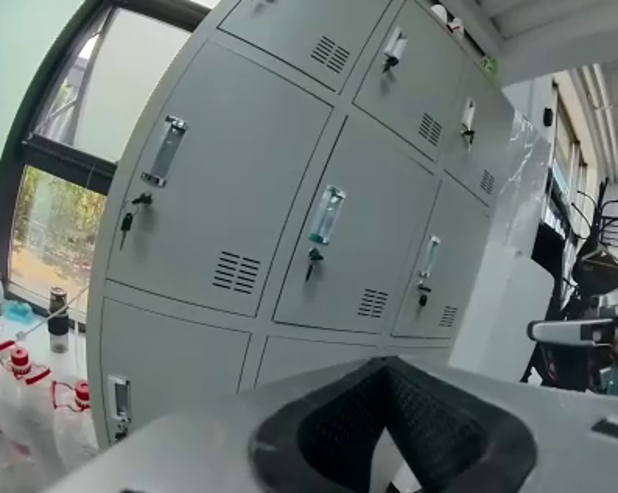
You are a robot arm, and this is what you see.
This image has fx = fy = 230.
distance from the spot at pixel x=217, y=265 to the spot at pixel x=304, y=321 (centimetres):
19.2
the spot at pixel x=407, y=145 distance from viewpoint (centimetres):
47.3
the spot at pixel x=514, y=206 to the spot at pixel x=410, y=321 depth separation (centimetres):
16.7
the spot at pixel x=355, y=319 z-depth (centimetres):
49.8
viewer distance to the spot at pixel x=304, y=321 (centimetres):
46.1
3D dist the spot at pixel x=514, y=206 to the spot at pixel x=413, y=160 (centimetres):
64.0
3D dist the spot at pixel x=410, y=321 to the spot at pixel x=407, y=145 (centimetres):
43.8
the spot at pixel x=413, y=160 vs the spot at pixel x=217, y=265 closest:
spot at pixel x=217, y=265
